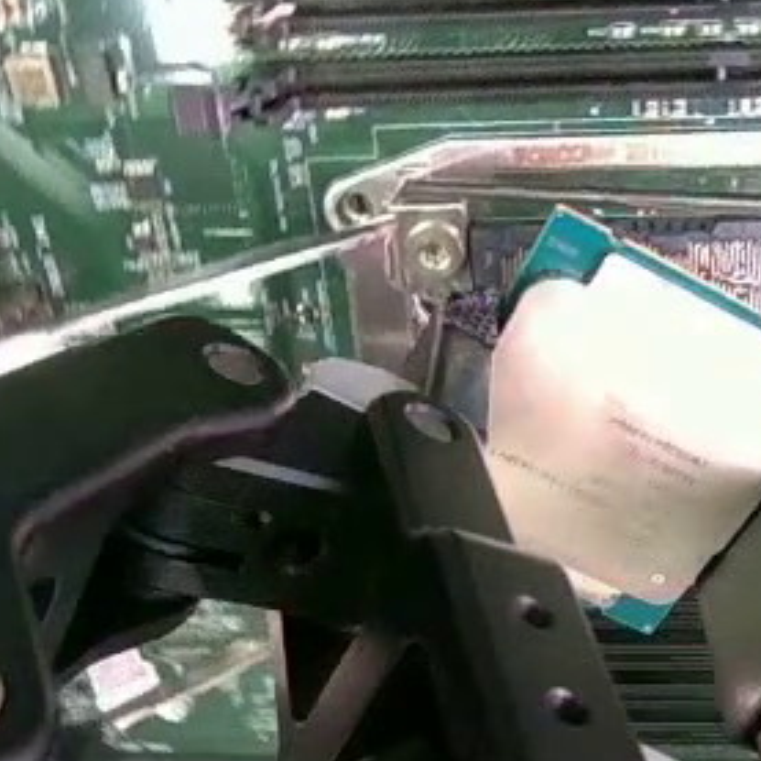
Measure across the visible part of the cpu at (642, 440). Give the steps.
True size ≈ 4.2 cm
Edge pixels: (491, 358), (757, 503)
Size in the image = √((757 - 491)² + (503 - 358)²) = 303 px
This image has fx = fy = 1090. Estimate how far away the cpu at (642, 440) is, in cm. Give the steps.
Depth = focal length · true size / size in the image = 1090 · 4.2 / 303 = 15.1 cm
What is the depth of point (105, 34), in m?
0.153
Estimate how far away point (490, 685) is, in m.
0.077
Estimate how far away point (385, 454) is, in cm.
10.5
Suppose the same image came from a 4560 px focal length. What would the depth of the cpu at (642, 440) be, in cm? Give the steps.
Depth = focal length · true size / size in the image = 4560 · 4.2 / 303 = 63.2 cm
